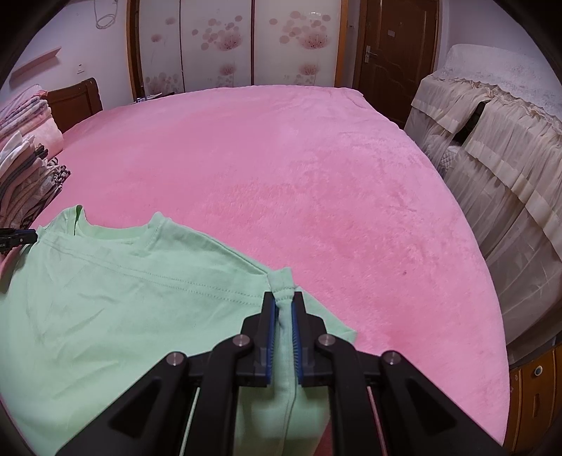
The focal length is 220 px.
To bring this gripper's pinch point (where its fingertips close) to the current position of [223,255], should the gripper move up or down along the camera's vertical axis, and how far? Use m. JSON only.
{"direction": "up", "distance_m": 0.026}

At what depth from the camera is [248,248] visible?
0.17 meters

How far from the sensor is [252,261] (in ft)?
0.49

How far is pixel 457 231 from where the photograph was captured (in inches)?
7.02

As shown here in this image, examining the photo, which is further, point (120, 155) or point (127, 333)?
point (120, 155)

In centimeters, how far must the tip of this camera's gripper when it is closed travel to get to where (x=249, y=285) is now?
2.5

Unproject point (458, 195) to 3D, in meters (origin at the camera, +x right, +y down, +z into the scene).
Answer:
(0.726, -0.189, 0.644)

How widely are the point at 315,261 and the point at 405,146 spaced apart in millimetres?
303

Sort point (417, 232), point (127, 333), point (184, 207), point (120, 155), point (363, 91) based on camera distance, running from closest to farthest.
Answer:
point (127, 333) < point (417, 232) < point (184, 207) < point (120, 155) < point (363, 91)

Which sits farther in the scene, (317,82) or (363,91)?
(363,91)

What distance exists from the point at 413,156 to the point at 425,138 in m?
0.94

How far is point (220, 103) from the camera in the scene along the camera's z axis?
0.60 meters

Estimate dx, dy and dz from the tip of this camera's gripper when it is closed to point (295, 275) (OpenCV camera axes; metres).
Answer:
(0.009, -0.013, 0.019)

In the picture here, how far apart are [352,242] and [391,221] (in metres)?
0.05

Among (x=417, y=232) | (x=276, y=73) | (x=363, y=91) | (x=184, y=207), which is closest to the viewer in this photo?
(x=417, y=232)

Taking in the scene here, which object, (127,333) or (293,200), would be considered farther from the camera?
(293,200)

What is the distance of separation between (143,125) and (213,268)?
27.37 inches

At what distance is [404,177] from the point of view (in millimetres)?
233

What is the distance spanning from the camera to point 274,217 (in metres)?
0.19

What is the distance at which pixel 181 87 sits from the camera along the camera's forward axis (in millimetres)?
1529

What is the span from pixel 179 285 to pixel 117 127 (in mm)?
916

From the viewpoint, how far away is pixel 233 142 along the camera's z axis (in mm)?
317

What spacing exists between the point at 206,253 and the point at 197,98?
98.8cm

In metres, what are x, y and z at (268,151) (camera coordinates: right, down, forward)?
(-0.018, -0.127, 0.284)

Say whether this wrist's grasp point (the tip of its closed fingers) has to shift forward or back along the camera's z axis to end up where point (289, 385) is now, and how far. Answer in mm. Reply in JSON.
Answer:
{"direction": "back", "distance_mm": 33}

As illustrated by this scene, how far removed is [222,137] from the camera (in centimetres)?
33.8

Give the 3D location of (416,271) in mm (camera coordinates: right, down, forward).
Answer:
(109, 24, 148)
